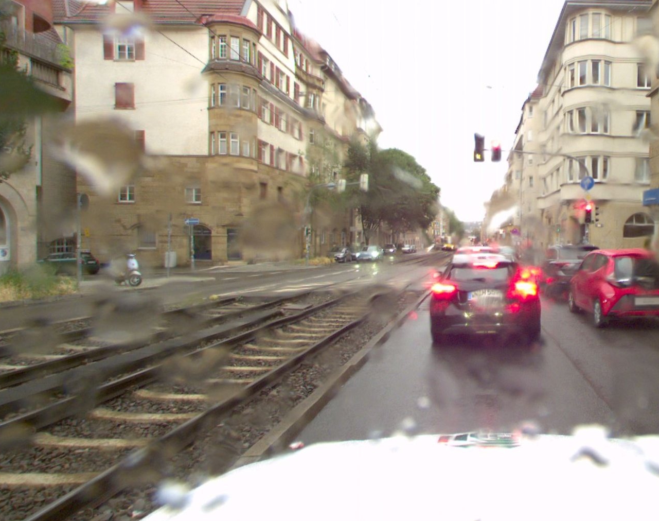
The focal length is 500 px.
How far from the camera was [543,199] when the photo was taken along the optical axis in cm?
4408

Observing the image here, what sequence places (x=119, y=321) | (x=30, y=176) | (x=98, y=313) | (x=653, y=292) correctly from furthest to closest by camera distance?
(x=30, y=176)
(x=98, y=313)
(x=119, y=321)
(x=653, y=292)

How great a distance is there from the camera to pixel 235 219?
124 feet

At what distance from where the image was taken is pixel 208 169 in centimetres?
3798

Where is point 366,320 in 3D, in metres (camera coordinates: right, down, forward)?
(0.90, 1.30, 11.07)

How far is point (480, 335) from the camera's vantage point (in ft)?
25.1

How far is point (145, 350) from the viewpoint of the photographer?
8.10 meters

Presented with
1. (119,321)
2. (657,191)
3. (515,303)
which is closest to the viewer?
(515,303)

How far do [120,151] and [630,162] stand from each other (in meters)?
35.7

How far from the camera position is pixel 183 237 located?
38.8 m

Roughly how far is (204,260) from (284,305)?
1002 inches

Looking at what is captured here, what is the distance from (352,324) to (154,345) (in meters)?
3.26

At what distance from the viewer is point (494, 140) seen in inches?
809

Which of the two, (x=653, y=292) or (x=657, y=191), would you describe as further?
(x=657, y=191)

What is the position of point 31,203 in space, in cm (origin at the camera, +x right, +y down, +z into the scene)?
(-1026, -210, 2197)

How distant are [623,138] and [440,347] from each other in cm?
2995

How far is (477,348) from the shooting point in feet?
23.9

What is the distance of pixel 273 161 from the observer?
42.7 m

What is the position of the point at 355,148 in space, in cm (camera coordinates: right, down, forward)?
(336, -1247, 5727)

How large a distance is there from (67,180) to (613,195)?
40.3 meters

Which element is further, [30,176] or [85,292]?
[30,176]

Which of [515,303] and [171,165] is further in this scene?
[171,165]

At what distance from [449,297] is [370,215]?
51.5 m
